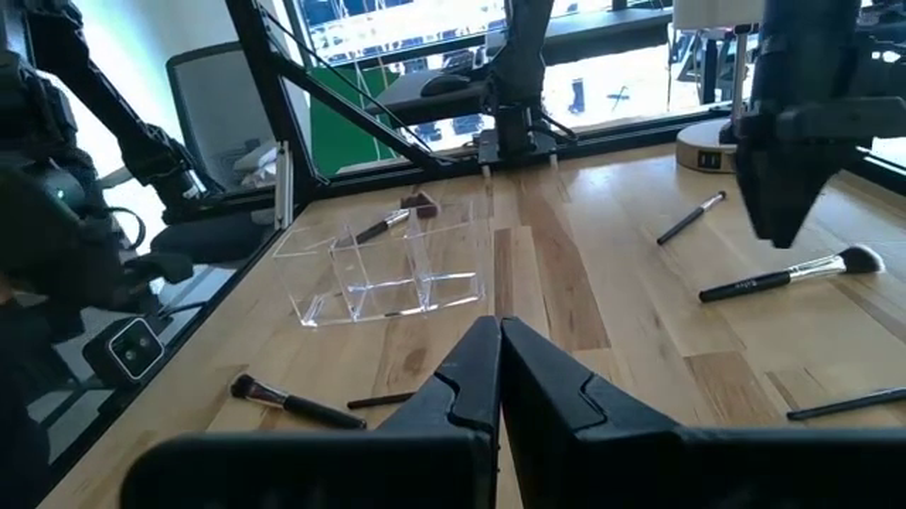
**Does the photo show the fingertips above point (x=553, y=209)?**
Nope

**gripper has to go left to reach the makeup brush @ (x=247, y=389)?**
Yep

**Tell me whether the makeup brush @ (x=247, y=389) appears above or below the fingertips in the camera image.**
Below

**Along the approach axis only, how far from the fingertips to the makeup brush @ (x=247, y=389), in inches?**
8.3 inches

